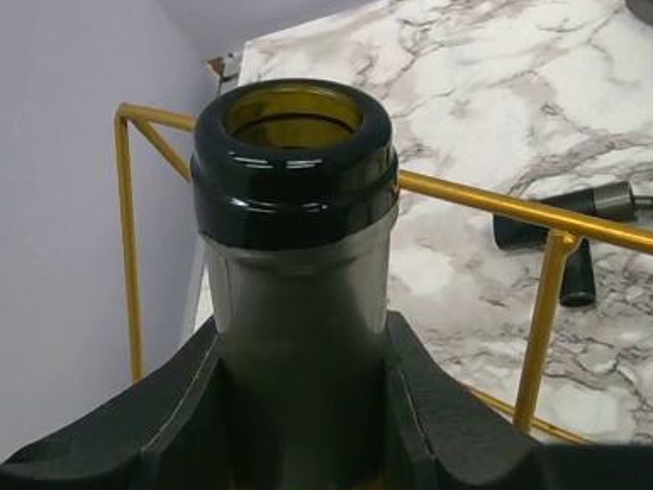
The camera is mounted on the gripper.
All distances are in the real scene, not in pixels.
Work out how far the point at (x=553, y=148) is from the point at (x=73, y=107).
~31.7 cm.
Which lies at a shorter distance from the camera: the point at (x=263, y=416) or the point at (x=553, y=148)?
The point at (x=263, y=416).
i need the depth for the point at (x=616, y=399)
~32.2 cm.
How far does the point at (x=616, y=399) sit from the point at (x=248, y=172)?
~29.3 cm.
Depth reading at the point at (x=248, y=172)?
~8.7 cm.
